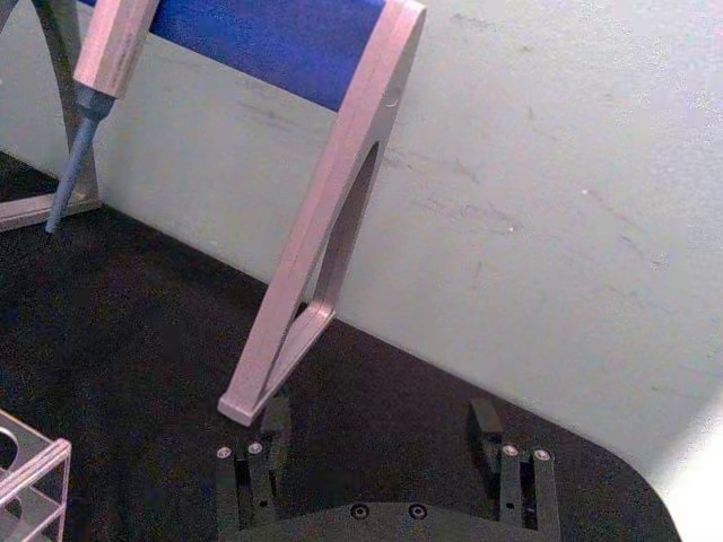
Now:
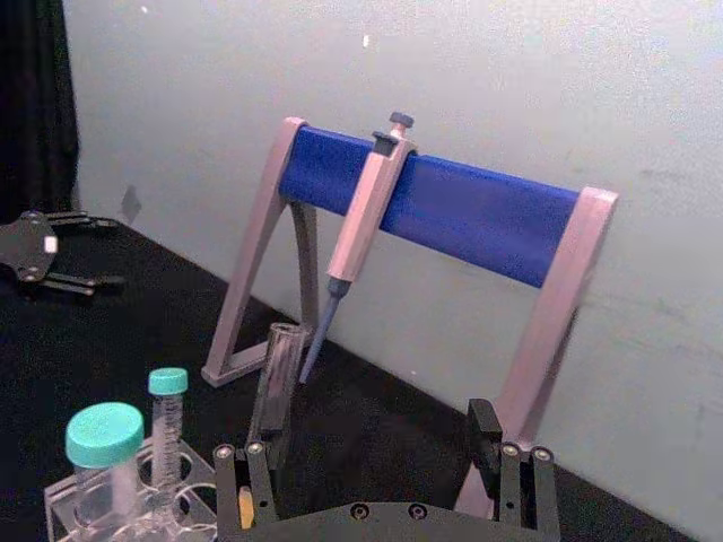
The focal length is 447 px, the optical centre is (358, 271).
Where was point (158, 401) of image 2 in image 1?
out of view
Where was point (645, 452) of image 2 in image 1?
[432, 308]
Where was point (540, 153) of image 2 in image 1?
out of view
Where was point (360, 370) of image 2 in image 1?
[150, 240]
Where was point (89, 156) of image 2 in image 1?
out of view
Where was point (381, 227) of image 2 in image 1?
[153, 30]
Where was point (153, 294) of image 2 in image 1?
out of view
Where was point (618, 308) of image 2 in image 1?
[420, 167]
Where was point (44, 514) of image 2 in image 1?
out of view
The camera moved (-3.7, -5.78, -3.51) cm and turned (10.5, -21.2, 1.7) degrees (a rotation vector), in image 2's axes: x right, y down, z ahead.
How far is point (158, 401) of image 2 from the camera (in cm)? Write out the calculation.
In image 1: out of view, so can't triangulate
Depth ≈ 26.2 cm
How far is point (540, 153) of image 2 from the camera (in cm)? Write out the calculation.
In image 1: out of view, so can't triangulate
Depth ≈ 39.9 cm
